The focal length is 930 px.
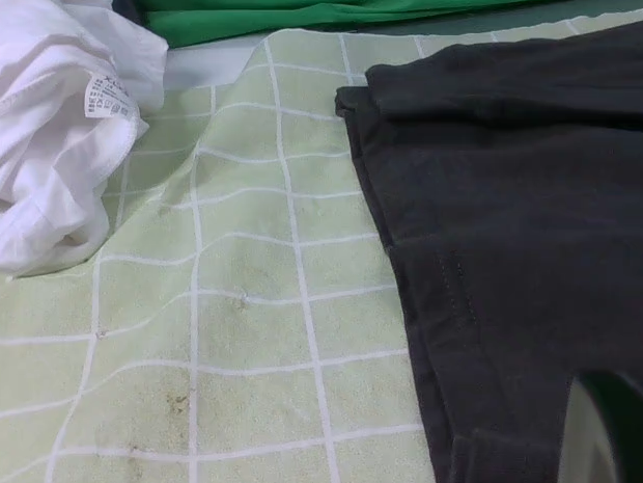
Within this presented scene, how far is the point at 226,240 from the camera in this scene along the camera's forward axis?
0.416 metres

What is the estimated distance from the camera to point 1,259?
16.32 inches

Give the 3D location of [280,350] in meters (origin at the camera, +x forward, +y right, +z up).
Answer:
(0.367, -0.016, -0.042)

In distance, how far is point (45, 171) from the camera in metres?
0.440

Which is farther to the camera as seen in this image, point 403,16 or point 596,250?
point 403,16

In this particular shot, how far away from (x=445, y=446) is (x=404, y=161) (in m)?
0.184

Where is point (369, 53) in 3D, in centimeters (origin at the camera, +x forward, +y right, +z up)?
(57.6, 3.0, 11.6)

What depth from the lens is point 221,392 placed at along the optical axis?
349mm

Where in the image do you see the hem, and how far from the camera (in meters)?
(493, 439), 0.307 meters

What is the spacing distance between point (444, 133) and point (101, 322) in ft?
0.662

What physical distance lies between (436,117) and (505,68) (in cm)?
7.2

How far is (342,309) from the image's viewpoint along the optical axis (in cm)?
38.6

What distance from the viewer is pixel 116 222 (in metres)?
0.455

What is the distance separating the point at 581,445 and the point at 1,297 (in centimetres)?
34.5

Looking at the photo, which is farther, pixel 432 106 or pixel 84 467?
pixel 432 106

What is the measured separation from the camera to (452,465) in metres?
0.308

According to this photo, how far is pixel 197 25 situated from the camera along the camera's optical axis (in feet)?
2.064

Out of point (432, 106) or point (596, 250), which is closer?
point (596, 250)
